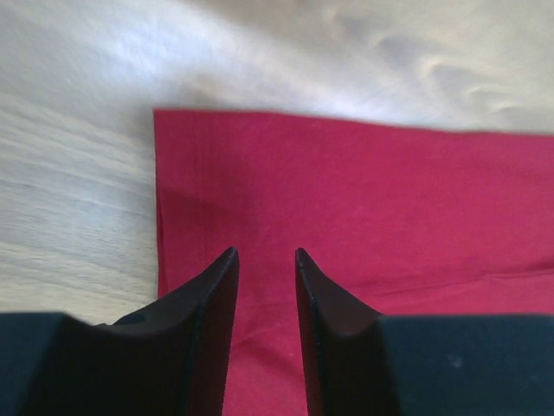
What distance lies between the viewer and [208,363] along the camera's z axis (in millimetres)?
86

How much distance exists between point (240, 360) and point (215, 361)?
0.123 m

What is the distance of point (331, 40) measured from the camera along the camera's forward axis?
0.549 ft

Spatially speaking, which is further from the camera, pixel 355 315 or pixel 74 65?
pixel 74 65

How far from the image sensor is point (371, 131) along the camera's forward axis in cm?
18.6

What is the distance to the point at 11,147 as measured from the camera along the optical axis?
146mm

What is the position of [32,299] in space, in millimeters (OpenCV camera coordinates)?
(-124, 44, 168)

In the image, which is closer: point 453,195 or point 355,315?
point 355,315

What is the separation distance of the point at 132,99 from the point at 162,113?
1.4 cm

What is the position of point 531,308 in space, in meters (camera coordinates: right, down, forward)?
(0.201, 0.077, 0.267)

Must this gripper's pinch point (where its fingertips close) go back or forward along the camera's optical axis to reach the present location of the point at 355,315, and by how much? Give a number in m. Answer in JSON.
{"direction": "back", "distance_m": 0.074}

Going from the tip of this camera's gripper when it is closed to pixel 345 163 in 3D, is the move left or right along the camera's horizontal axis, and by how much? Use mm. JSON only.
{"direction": "right", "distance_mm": 43}

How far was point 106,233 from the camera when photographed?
16.7cm

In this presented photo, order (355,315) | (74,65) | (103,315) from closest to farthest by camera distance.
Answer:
1. (355,315)
2. (74,65)
3. (103,315)

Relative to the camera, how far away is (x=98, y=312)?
17.8cm

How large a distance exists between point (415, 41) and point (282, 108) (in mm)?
81

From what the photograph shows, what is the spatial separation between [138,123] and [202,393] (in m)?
0.123

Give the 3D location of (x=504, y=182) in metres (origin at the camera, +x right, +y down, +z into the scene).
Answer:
(0.148, -0.020, 0.221)

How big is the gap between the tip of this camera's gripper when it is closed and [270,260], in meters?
0.046

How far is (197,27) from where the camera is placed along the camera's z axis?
0.151 meters

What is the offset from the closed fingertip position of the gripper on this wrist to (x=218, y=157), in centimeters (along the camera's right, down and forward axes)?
(-2.4, -4.6, 1.9)

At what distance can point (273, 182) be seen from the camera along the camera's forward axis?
17.9 centimetres

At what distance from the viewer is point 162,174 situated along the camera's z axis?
0.541 feet

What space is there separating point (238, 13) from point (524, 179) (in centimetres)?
20.8

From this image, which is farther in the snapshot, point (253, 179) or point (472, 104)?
point (472, 104)

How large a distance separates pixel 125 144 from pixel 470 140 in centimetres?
19.4

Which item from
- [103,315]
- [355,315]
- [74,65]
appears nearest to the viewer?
[355,315]
